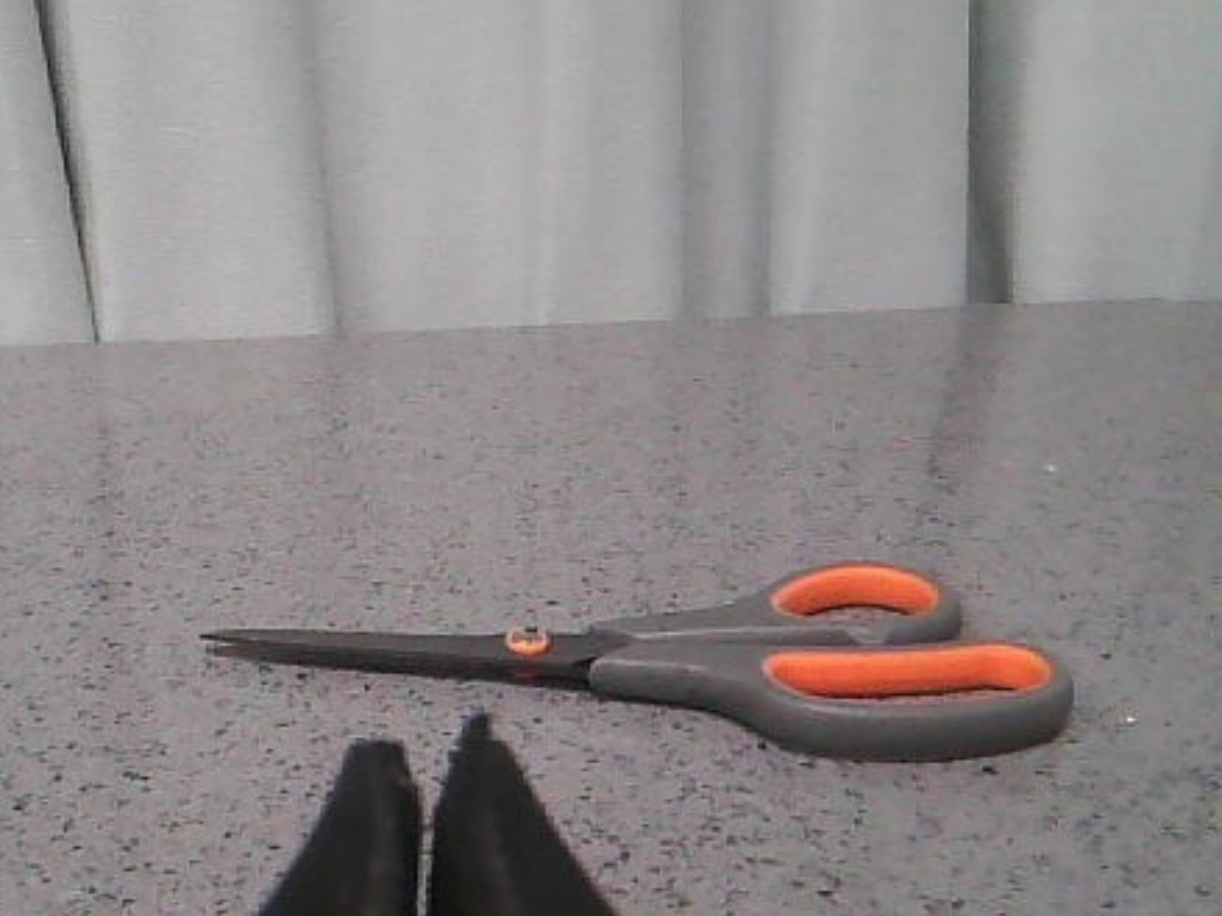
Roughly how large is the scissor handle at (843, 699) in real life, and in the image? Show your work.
Physical span ≈ 9.5 cm
Edge pixels: (630, 698), (1069, 702)
Span in the image = √((1069 − 630)² + (702 − 698)²) = 439 px
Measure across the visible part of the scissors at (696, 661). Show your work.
Physical span ≈ 18.1 cm
Edge pixels: (279, 661), (1056, 661)
Span in the image = 1056 − 279 = 777 px
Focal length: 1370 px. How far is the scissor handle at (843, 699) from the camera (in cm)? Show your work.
Distance = focal length × physical span ÷ span in the image = 1370 × 9.5 ÷ 439 = 29.6 cm
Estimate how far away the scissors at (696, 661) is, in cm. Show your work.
Distance = focal length × physical span ÷ span in the image = 1370 × 18.1 ÷ 777 = 31.9 cm
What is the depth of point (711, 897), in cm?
25.6
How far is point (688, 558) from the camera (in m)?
0.39
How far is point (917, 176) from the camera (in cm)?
61.6
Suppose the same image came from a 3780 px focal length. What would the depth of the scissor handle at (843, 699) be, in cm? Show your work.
Distance = focal length × physical span ÷ span in the image = 3780 × 9.5 ÷ 439 = 81.8 cm
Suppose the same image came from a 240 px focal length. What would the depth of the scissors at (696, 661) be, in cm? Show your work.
Distance = focal length × physical span ÷ span in the image = 240 × 18.1 ÷ 777 = 5.6 cm
